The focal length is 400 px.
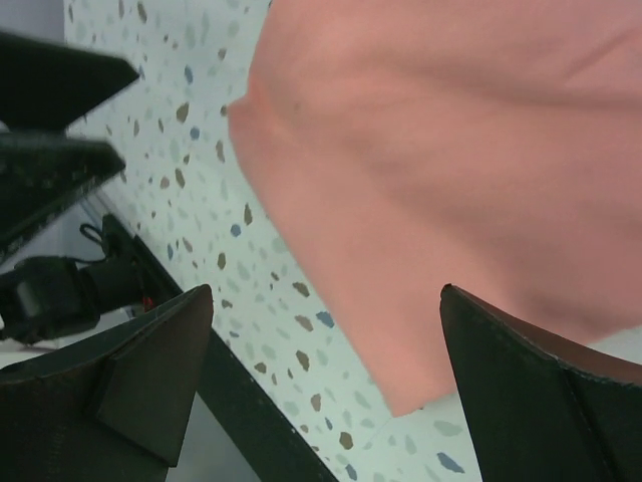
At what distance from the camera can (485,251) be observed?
0.20 meters

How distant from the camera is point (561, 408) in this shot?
7.2cm

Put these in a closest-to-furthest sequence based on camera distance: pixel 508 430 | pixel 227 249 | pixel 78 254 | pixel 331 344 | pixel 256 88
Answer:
pixel 508 430 → pixel 256 88 → pixel 331 344 → pixel 227 249 → pixel 78 254

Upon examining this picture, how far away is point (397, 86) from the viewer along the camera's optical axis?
0.667 ft

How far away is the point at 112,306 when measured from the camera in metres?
0.47

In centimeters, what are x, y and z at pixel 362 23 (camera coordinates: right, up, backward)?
(1.7, 11.1, -19.4)

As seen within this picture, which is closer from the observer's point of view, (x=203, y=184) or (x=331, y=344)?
(x=331, y=344)

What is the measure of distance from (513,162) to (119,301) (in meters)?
0.46

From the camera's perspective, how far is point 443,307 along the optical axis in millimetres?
147

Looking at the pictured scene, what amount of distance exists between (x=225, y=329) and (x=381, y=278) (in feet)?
0.81

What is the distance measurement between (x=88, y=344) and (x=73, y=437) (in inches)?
1.00

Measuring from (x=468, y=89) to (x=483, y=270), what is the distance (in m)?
0.09

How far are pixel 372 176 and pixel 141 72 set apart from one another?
31.3 cm

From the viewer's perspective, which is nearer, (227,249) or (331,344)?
(331,344)

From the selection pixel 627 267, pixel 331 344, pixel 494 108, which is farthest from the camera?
pixel 331 344

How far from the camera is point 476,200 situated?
192 millimetres

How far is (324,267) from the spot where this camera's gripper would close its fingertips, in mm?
108

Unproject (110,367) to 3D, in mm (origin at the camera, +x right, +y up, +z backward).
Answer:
(-45, -24, -80)

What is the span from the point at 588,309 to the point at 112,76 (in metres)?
0.25

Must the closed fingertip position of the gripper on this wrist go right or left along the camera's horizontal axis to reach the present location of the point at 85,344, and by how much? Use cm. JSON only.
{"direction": "left", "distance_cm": 5.4}

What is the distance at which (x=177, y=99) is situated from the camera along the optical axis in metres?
0.38

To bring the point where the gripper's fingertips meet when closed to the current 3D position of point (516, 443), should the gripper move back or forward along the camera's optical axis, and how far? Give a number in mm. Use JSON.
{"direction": "back", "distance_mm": 60}

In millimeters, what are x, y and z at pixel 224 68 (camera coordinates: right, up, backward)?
(-86, 146, -321)

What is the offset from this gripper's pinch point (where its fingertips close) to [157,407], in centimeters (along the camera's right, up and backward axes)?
(-4.3, -2.3, 4.8)

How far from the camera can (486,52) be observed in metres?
0.17

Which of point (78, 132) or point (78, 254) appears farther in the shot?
point (78, 254)

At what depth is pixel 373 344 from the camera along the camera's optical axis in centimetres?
24.9
